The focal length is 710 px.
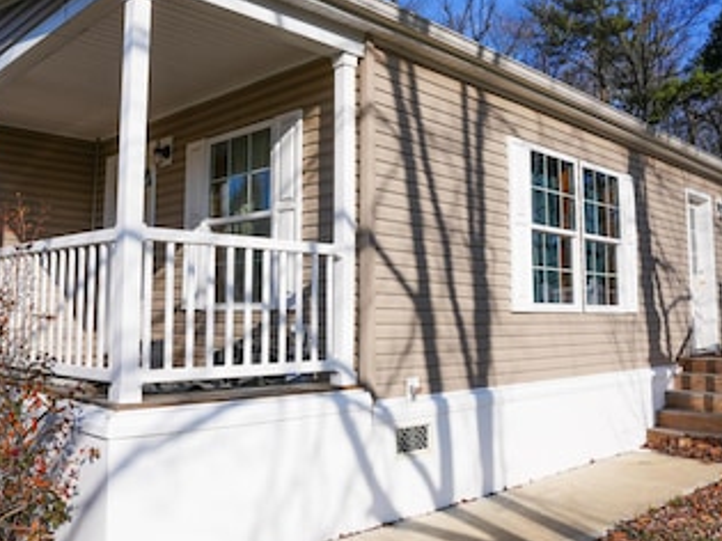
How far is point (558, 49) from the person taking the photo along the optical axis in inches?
781

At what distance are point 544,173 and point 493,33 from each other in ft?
48.1

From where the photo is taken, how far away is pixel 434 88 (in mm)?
5915

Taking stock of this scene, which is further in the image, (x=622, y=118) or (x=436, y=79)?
(x=622, y=118)

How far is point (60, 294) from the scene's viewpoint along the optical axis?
4427 mm

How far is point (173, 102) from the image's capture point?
677 centimetres

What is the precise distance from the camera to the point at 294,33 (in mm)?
4748

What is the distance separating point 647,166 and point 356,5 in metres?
5.51

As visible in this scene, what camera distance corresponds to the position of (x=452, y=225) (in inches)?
236

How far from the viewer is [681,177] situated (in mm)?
9870

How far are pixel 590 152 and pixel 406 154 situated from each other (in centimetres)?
324

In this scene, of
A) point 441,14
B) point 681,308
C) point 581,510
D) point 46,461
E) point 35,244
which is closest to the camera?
point 46,461

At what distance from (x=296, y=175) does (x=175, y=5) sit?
1.64m

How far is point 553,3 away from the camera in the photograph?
1926 cm

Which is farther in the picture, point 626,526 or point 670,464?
point 670,464

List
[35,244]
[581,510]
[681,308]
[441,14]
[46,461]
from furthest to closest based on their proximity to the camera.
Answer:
[441,14] > [681,308] > [581,510] > [35,244] > [46,461]

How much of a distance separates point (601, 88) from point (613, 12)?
2629mm

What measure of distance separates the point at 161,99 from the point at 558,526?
499 centimetres

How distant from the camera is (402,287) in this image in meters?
5.41

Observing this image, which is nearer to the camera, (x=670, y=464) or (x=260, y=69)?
(x=260, y=69)

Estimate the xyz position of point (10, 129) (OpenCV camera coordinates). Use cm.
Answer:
(-376, -151, 731)

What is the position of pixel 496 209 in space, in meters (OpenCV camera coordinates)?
(1.20, -0.56, 6.54)

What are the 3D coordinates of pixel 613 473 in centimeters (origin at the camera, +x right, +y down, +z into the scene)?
(231, 187, 692)
